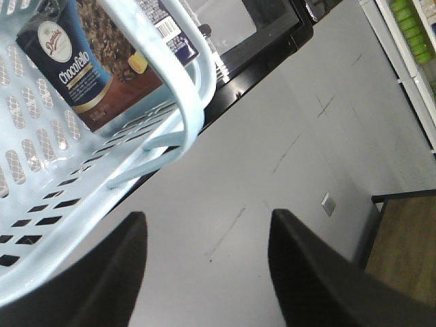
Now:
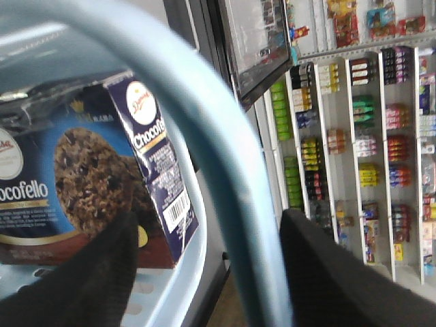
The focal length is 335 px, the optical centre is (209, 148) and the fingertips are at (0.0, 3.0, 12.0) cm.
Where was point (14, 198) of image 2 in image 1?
[76, 72]
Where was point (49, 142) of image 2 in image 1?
[73, 14]
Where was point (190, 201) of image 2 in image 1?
[179, 27]
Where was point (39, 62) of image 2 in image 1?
out of view
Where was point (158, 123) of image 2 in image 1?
out of view
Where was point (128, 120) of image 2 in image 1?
out of view
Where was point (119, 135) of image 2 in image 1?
out of view
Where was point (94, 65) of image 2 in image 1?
out of view
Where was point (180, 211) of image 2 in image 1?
[166, 33]
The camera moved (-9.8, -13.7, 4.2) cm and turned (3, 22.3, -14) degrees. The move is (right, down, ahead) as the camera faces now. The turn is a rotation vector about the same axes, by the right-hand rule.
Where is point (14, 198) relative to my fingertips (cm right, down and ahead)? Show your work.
In image 1: (76, 72)
Lens distortion: small
With the camera's turn undone = (76, 72) rotated by (-3, -22.3, 14) degrees = (-79, 17)
Disparity in y = 17 - 198 = -181 px
Pixels from centre = 17 - 148 = -131 px
Depth = (focal length · move down - pixels from centre · move ahead) / disparity = (335 · (-13.7) - (-131) · 4.2) / (-181) = (-4589.5 - (-550.2)) / (-181) = -4039.3 / (-181) = 22.3 cm
Right of the camera = (x - centre x) · depth / focal length = (14 - 209) · 22.3 / 335 = -13.0 cm
Down from the camera = (y - centre y) · depth / focal length = (198 - 148) · 22.3 / 335 = 3.3 cm
Offset = (right, down, depth) - fingertips = (-13.0, 3.3, 22.3) - (0.0, 3.0, 12.0) = (-13.0, 0.3, 10.3) cm
Would closing now pinch that exact spot? no
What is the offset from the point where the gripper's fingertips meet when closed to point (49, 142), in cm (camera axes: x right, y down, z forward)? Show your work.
In image 1: (73, 14)
Lens distortion: small
With the camera's turn undone = (73, 14) rotated by (-3, -22.3, 14) degrees = (-61, -51)
Disparity in y = -51 - 142 = -193 px
Pixels from centre = -51 - 148 = -199 px
Depth = (focal length · move down - pixels from centre · move ahead) / disparity = (335 · (-13.7) - (-199) · 4.2) / (-193) = (-4589.5 - (-835.8)) / (-193) = -3753.7 / (-193) = 19.4 cm
Right of the camera = (x - centre x) · depth / focal length = (49 - 209) · 19.4 / 335 = -9.3 cm
Down from the camera = (y - centre y) · depth / focal length = (142 - 148) · 19.4 / 335 = -0.3 cm
Offset = (right, down, depth) - fingertips = (-9.3, -0.3, 19.4) - (0.0, 3.0, 12.0) = (-9.3, -3.3, 7.4) cm
Would closing now pinch that exact spot? no
